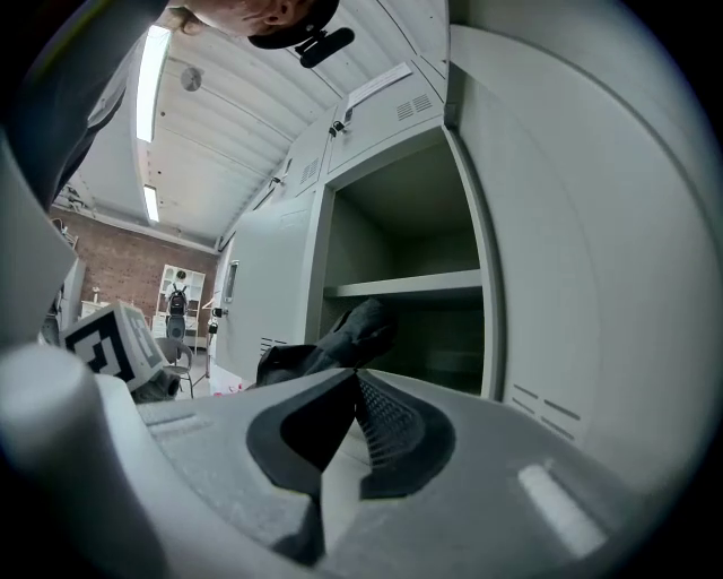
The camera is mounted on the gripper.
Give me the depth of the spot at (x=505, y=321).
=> 11.2 centimeters
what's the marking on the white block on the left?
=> It has a black and white square-patterned marker, like a fiducial tag.
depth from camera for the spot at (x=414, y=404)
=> 6.1 centimeters
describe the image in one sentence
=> A fisheye view past a gripper's jaws shows an open grey metal locker with a dark item at its opening, in a room with a brick wall and strip lights.
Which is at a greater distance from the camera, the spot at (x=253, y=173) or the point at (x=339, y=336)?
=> the spot at (x=253, y=173)
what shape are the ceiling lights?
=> Long, narrow strips
